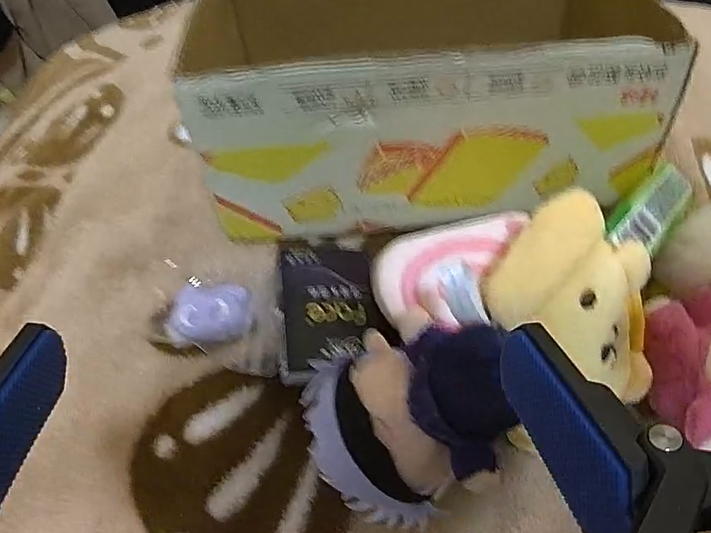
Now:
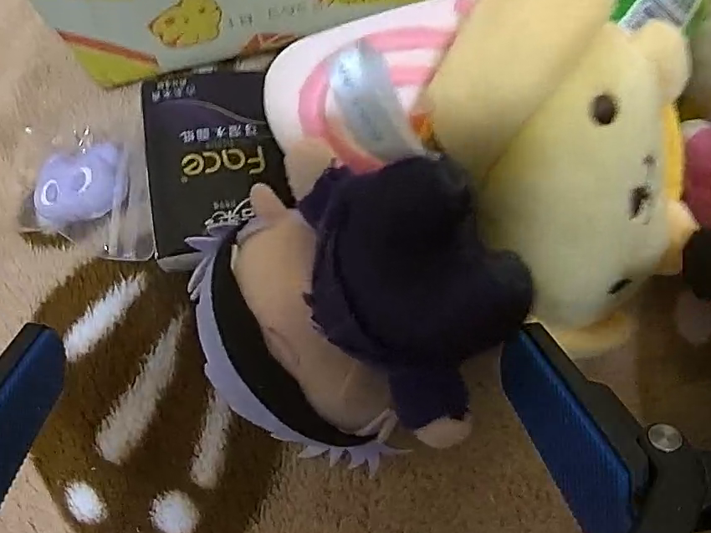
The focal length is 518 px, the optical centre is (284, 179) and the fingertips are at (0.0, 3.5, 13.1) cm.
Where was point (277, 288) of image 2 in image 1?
[387, 394]
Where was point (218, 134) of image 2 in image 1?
[334, 293]
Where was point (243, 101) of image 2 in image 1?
[352, 271]
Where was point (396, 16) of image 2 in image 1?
[468, 227]
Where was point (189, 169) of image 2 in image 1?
[312, 315]
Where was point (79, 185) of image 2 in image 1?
[216, 314]
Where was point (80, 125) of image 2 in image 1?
[211, 266]
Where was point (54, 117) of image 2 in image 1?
[186, 254]
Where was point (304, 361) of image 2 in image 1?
[398, 440]
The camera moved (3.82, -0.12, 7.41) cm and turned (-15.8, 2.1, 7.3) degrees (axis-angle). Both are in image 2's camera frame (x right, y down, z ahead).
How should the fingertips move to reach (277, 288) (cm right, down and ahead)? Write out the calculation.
In image 1: (387, 394)
Lens distortion: too large to triangulate
Depth ≈ 11.4 cm
Right of the camera = (x − centre x) × depth / focal length = (277 − 284) × 11.4 / 518 = -0.2 cm
Down from the camera = (y − centre y) × depth / focal length = (288 − 179) × 11.4 / 518 = 2.4 cm
Offset = (right, down, depth) − fingertips = (-0.2, 2.4, 11.4) − (0.0, 3.5, 13.1) = (-0.2, -1.1, -1.7) cm
If I closed now, would that point be between the fingertips? maybe
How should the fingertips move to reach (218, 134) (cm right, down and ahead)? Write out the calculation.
In image 1: (334, 293)
Lens distortion: small
Corrected for the turn = (334, 293) rotated by (15.8, -2.1, -7.3) degrees = (319, 143)
Disparity in x = 319 − 218 = 101 px
Pixels from centre = 319 − 284 = 35 px
Depth = (focal length × move right − pixels from centre × move ahead) / disparity = (518 × 3.82 − 35 × 7.41) / 101 = (1978.76 − 259.35) / 101 = 1719.41 / 101 = 17.0 cm
Right of the camera = (x − centre x) × depth / focal length = (218 − 284) × 17.0 / 518 = -2.2 cm
Down from the camera = (y − centre y) × depth / focal length = (134 − 179) × 17.0 / 518 = -1.5 cm
Offset = (right, down, depth) − fingertips = (-2.2, -1.5, 17.0) − (0.0, 3.5, 13.1) = (-2.2, -5.0, 3.9) cm
If I closed now, would that point be between the fingertips? no
